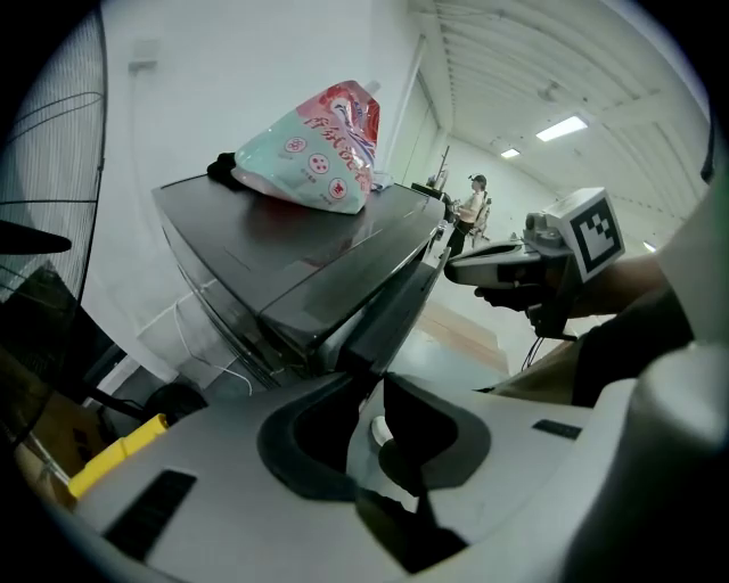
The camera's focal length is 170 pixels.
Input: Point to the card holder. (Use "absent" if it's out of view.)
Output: absent
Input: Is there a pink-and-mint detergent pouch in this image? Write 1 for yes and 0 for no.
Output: 1
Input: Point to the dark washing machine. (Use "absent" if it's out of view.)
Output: 285,245
